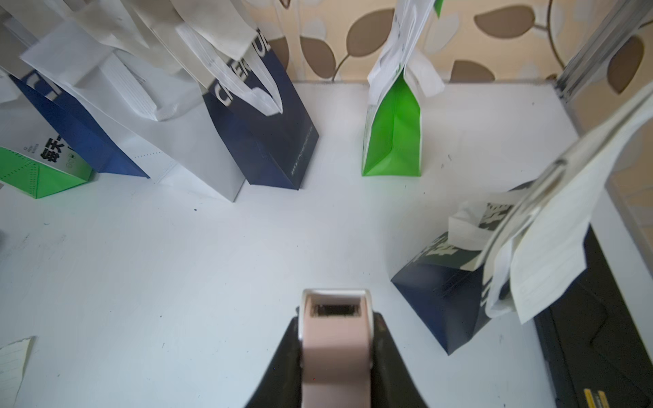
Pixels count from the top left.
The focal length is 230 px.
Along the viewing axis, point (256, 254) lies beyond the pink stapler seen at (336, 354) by 0.29 m.
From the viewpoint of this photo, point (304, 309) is 0.07 m away.
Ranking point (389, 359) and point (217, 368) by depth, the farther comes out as point (217, 368).
